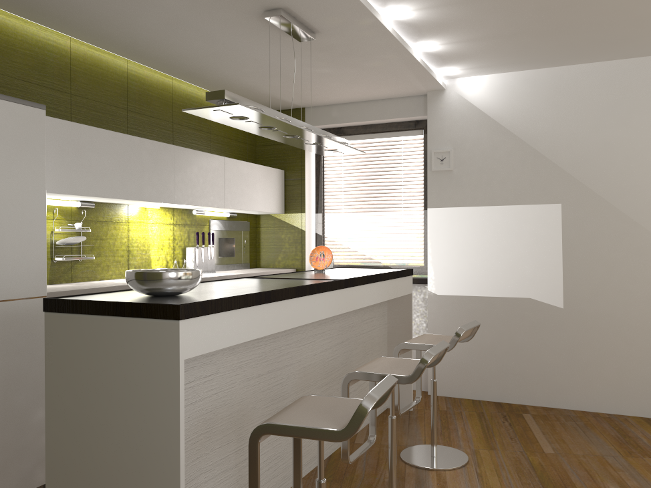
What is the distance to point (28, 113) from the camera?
10.1 ft

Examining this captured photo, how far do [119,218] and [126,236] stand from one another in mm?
154

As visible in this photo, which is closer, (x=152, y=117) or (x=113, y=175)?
(x=113, y=175)

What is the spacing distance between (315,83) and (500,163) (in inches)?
66.2

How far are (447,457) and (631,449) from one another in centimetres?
123

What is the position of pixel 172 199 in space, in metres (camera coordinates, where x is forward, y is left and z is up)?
(4.32, 1.12, 0.32)

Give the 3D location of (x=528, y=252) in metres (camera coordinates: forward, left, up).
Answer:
(4.87, -1.67, -0.07)

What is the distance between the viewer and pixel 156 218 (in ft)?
15.3

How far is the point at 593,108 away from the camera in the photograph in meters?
4.67

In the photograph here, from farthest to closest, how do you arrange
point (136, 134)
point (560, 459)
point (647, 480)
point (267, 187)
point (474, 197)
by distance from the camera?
point (267, 187)
point (474, 197)
point (136, 134)
point (560, 459)
point (647, 480)

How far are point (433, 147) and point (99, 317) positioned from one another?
3651 mm

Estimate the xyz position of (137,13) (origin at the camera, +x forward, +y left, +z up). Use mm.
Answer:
(3411, 1082, 1324)

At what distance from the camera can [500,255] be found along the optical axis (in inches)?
195

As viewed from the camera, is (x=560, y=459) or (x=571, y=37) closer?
(x=560, y=459)

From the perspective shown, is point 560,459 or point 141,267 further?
point 141,267

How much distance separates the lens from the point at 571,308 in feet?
15.5

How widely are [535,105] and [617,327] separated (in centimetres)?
188

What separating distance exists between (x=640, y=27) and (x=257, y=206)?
328 centimetres

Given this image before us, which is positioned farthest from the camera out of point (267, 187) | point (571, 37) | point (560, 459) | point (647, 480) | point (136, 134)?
point (267, 187)

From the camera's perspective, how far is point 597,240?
4659 mm

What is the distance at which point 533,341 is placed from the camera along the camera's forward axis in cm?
486

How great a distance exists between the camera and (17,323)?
3.00m

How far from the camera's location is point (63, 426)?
7.50 ft
